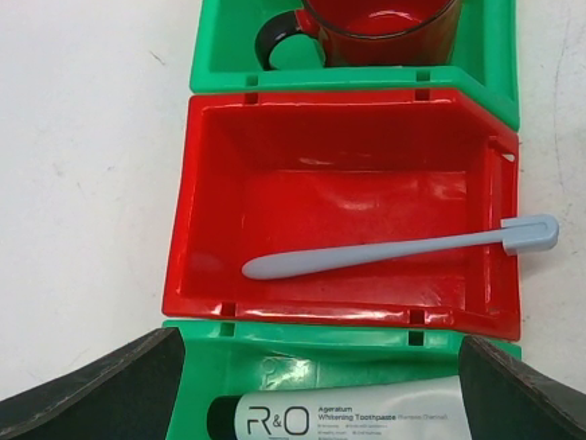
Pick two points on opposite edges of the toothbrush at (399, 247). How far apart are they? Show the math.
True span ≈ 18.0 cm
Edges: (244, 265), (558, 230)
Span in pixels = √((558 - 244)² + (265 - 230)²) = 316 px
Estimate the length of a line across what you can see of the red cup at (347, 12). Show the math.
True span ≈ 9.1 cm
Edges: (284, 12), (458, 12)
Span in pixels = 458 - 284 = 174 px
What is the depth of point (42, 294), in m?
0.359
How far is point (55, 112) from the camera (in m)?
0.387
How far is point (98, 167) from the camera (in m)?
0.373
